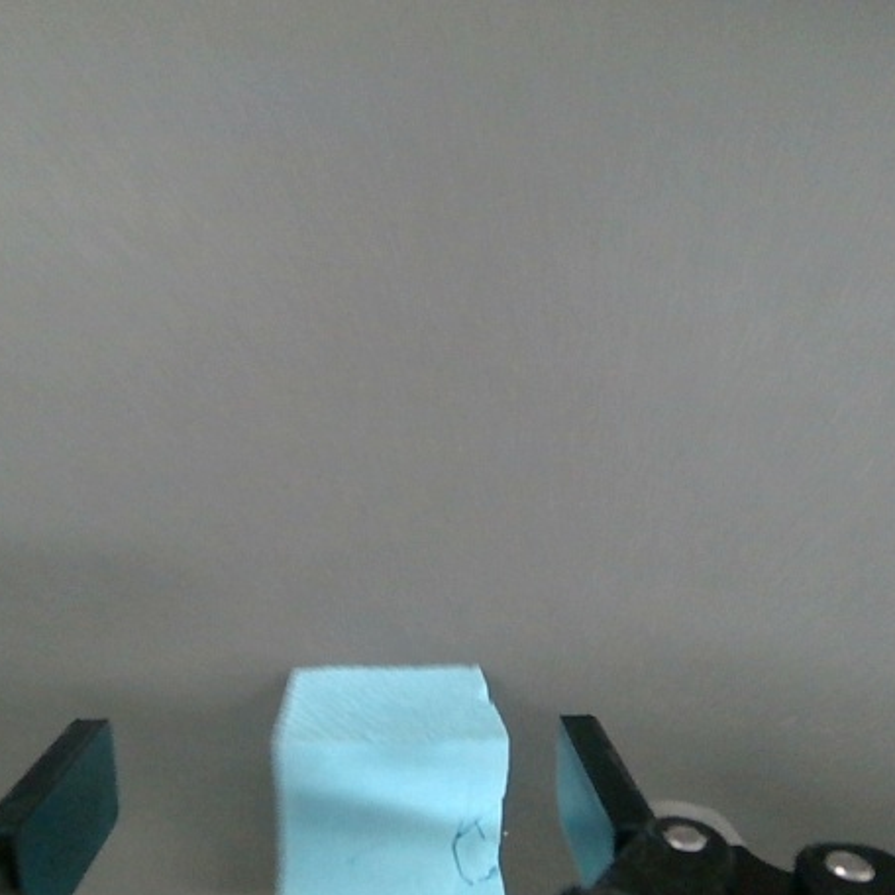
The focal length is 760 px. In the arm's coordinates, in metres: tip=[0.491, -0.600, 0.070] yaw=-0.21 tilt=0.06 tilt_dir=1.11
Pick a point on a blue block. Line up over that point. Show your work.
Blue block: pixel (387, 754)
Spot straight below the gripper: (350, 680)
Offset right in the picture ≈ 0.011 m
Offset up in the picture ≈ -0.011 m
Picture right, in the arm's axes = (cos(yaw), sin(yaw)) = (cos(-0.21), sin(-0.21)) = (0.978, -0.208)
Picture up, in the arm's axes = (-sin(yaw), cos(yaw)) = (0.208, 0.978)
Move = offset right * picture right + offset up * picture up = 0.011 * (0.978, -0.208) + (-0.011) * (0.208, 0.978) = (0.008, -0.013) m
New position = tip + move = (0.491, -0.600) + (0.008, -0.013) = (0.499, -0.613) m
Length of the move = sqrt(0.008^2 + (-0.013)^2) = 0.015 m
Lined up before the move (within 0.02 m)? 0.015 < 0.02, so yes
